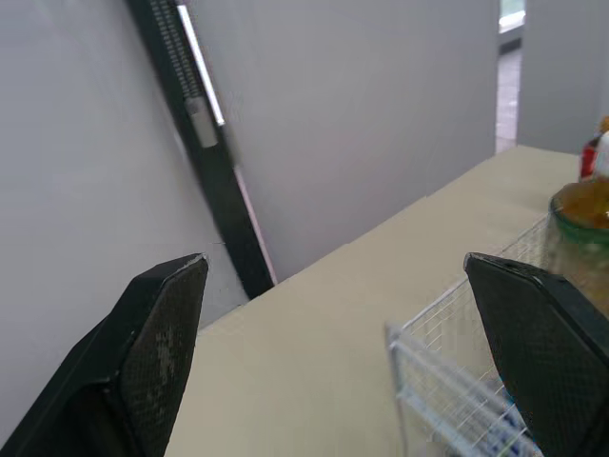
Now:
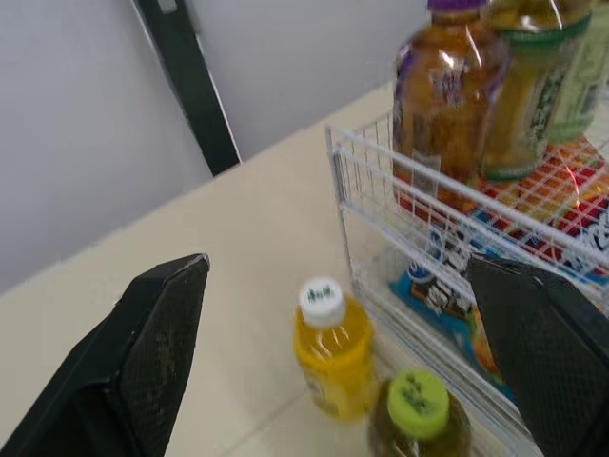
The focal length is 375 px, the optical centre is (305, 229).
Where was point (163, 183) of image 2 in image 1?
hidden
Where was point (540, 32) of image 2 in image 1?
out of view
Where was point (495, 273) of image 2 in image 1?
on the gripper
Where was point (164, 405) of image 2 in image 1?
on the gripper
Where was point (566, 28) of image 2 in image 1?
out of view
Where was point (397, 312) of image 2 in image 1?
out of view
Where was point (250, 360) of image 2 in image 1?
out of view
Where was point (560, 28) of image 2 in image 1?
out of view
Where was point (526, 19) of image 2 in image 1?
out of view
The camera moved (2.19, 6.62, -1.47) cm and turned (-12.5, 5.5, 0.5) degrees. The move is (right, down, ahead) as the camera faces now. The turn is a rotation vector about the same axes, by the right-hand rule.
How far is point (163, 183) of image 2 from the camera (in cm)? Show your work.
In image 1: hidden, so can't triangulate
Depth ≈ 74.6 cm
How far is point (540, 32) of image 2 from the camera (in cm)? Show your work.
In image 1: out of view, so can't triangulate
Depth ≈ 21.7 cm
